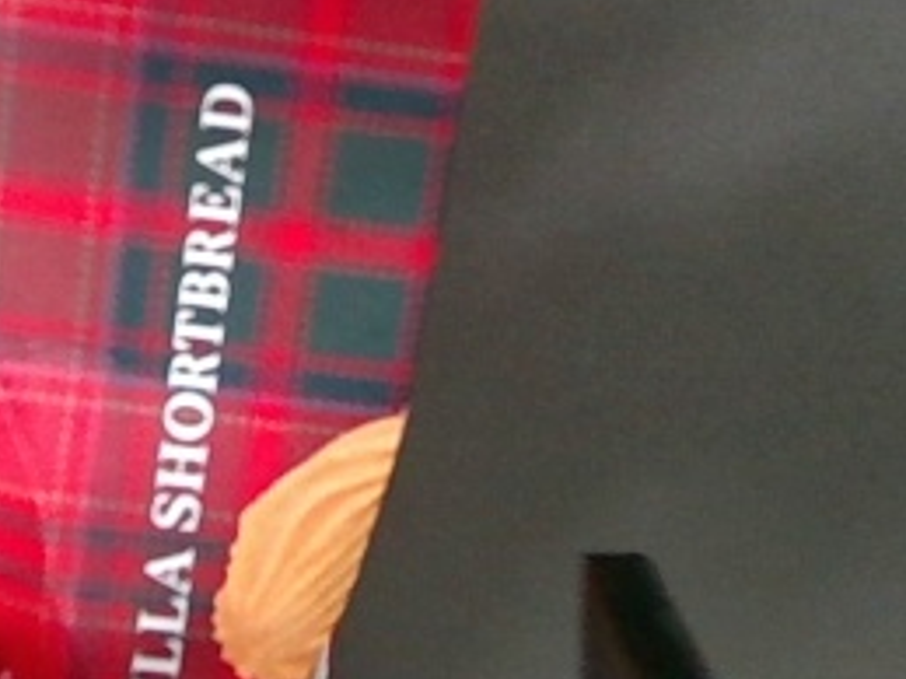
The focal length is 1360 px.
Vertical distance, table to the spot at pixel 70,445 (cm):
10.4
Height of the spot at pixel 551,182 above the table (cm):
0.0
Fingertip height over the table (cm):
6.7
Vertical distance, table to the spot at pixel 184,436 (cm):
10.3
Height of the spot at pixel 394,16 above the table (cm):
10.2
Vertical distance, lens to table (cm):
21.6
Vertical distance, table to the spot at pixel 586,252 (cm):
0.0
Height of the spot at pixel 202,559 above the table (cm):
10.4
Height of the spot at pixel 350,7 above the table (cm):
10.3
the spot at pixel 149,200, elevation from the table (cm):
10.3
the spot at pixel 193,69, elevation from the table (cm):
10.3
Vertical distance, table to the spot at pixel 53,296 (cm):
10.3
